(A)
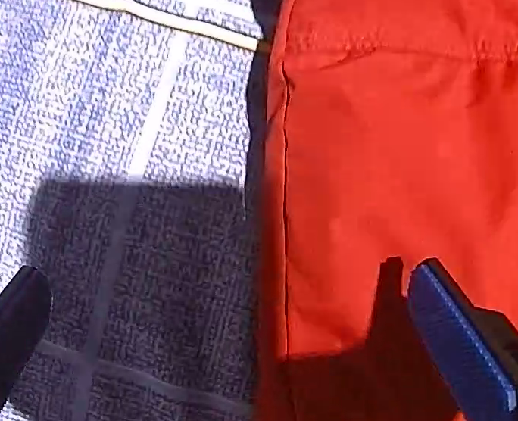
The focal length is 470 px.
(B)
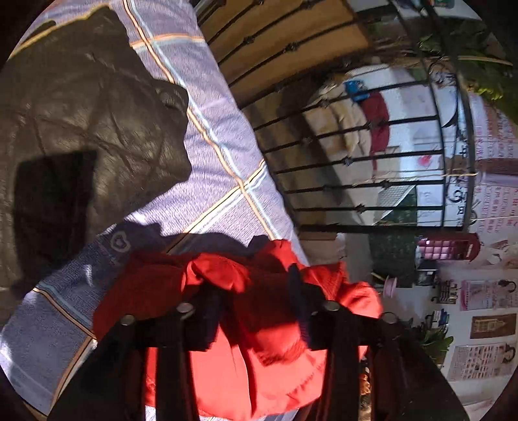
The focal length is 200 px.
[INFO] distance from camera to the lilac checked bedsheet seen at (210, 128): 29 centimetres
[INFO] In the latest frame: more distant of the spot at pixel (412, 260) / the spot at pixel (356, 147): the spot at pixel (412, 260)
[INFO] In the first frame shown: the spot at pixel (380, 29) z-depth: 16 centimetres
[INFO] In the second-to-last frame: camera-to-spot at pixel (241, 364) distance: 19 centimetres
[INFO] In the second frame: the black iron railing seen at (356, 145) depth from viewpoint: 110 centimetres
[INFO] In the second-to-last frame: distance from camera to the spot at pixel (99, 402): 18 centimetres
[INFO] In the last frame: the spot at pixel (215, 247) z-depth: 28 centimetres
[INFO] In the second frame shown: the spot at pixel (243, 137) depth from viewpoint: 34 centimetres
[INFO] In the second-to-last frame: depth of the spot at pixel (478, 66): 17 centimetres
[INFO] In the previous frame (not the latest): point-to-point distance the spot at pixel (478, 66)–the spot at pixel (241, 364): 16 centimetres
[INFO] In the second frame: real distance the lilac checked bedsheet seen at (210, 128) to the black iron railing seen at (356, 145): 112 centimetres
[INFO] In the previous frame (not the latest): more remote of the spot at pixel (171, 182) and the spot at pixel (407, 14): the spot at pixel (171, 182)
